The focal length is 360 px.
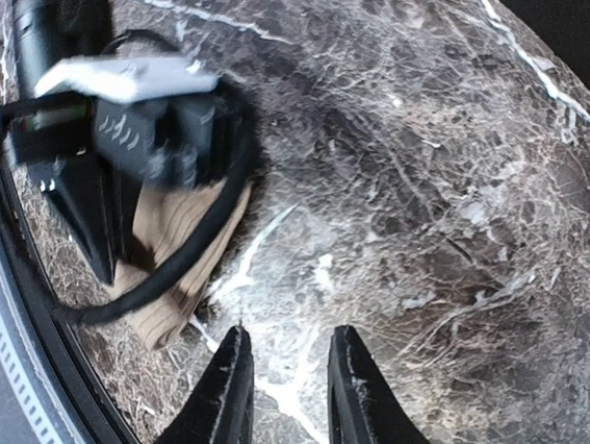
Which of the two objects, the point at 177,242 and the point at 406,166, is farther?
the point at 177,242

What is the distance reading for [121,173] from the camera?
15.3cm

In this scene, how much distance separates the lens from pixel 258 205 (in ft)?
0.608

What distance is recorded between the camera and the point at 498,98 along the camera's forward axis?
15.5 cm

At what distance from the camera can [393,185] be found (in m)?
0.167

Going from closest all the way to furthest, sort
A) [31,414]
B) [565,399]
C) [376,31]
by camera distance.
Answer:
[565,399], [376,31], [31,414]

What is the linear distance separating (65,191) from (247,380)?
0.117 meters

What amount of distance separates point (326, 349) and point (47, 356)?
0.226 meters

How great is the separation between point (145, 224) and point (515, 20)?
0.245 m

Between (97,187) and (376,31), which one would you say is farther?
(376,31)

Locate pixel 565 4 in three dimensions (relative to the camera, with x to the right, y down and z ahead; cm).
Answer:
(13.0, -10.3, 11.4)

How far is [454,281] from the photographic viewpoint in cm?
15.5

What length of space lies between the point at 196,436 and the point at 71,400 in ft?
0.840

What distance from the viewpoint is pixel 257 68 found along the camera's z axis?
194 millimetres

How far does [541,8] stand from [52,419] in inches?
17.02

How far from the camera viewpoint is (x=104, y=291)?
210mm

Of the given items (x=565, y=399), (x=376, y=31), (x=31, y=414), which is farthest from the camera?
(x=31, y=414)

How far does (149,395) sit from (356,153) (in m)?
0.190

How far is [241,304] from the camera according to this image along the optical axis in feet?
0.599

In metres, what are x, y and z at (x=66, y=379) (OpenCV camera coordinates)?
(-0.175, 0.122, 0.217)

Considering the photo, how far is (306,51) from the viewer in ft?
0.614

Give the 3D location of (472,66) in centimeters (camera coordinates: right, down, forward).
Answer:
(9.4, -8.2, 16.0)
